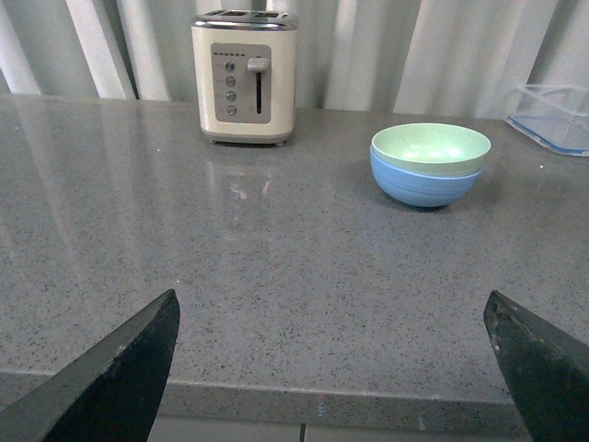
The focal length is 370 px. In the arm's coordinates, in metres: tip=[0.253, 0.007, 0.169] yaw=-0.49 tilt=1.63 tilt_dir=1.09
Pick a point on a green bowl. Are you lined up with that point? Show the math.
Green bowl: pixel (433, 149)
Spot straight below the gripper: below the image
Gap right in the image ~ 0.174 m
Gap up in the image ~ 0.394 m
Image right, in the arm's axes = (cos(yaw), sin(yaw)) = (cos(-0.49), sin(-0.49)) = (0.882, -0.471)
Image up, in the arm's axes = (-sin(yaw), cos(yaw)) = (0.471, 0.882)
Move = gap right * image right + gap up * image up = 0.174 * (0.882, -0.471) + 0.394 * (0.471, 0.882) = (0.339, 0.266) m
Goal = tip + move = (0.253, 0.007) + (0.339, 0.266) = (0.592, 0.273) m
Distance to move = sqrt(0.339**2 + 0.266**2) = 0.431 m
Lined up (within 0.02 m)? 0.431 >= 0.02, so no
